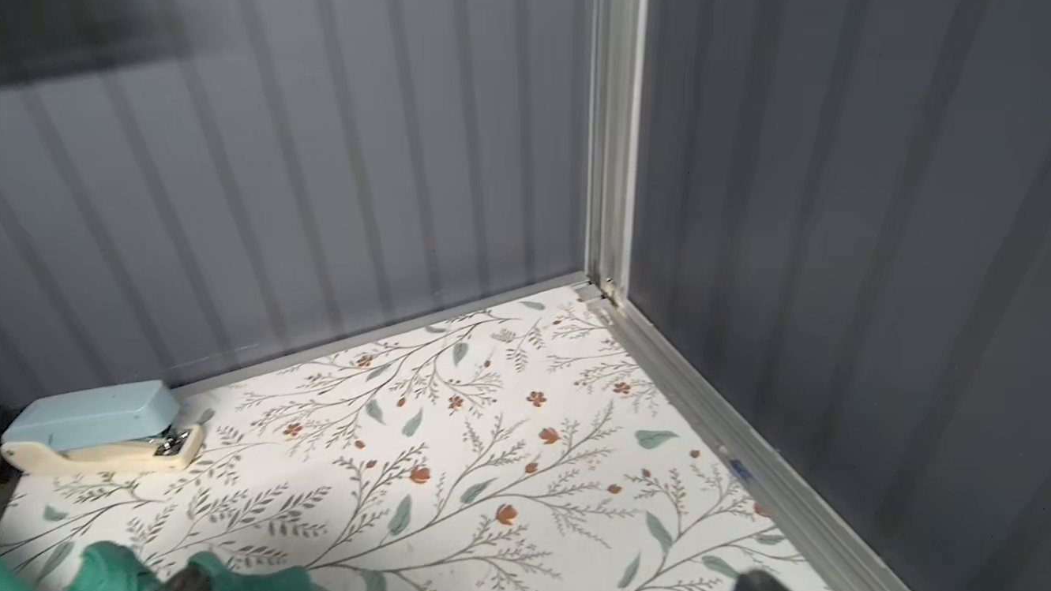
Let's figure out how wide the pale blue stapler located at (107, 429) is. (in meters) No need to be exact.
Somewhere near 0.07 meters.
Before I go further, how long is the pale blue stapler located at (107, 429) in meters? No need to be exact.
Maybe 0.15 meters.
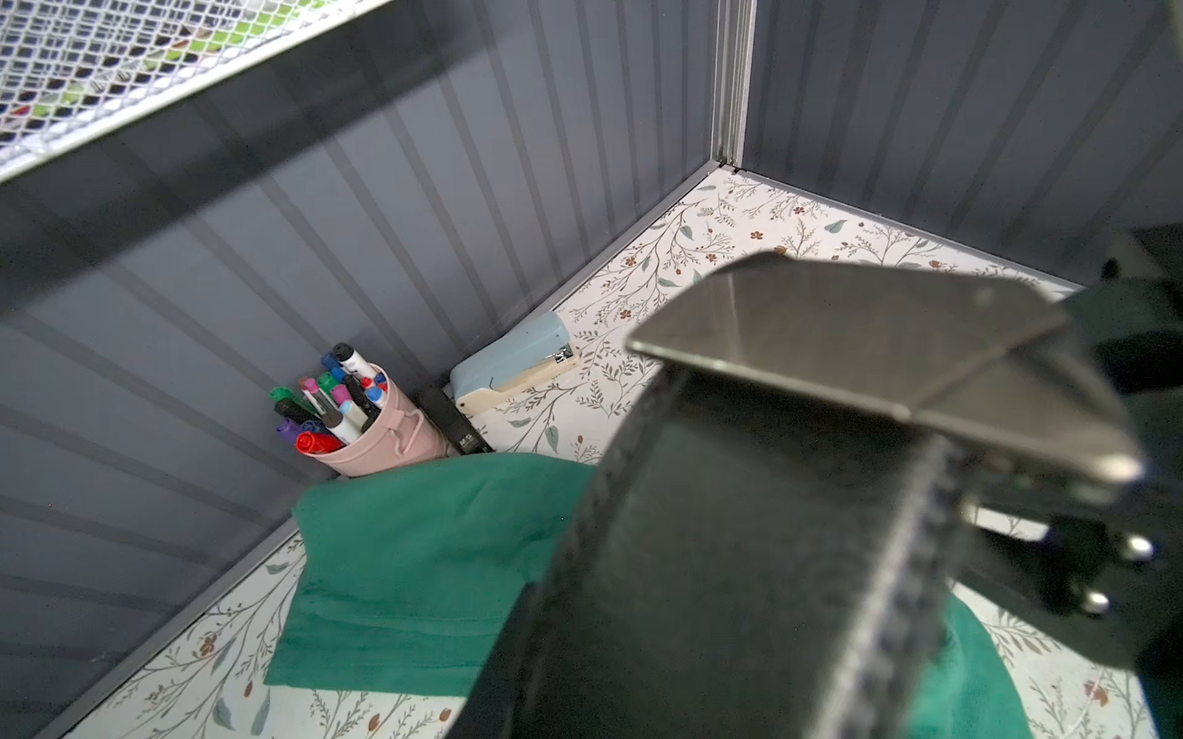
Let's figure out how wide the blue stapler located at (532, 355) is. (in meters) No need to be exact.
Somewhere near 0.06 meters.
Before I go further, how long is the blue stapler located at (532, 355) in meters? No need to be exact.
Maybe 0.14 meters.
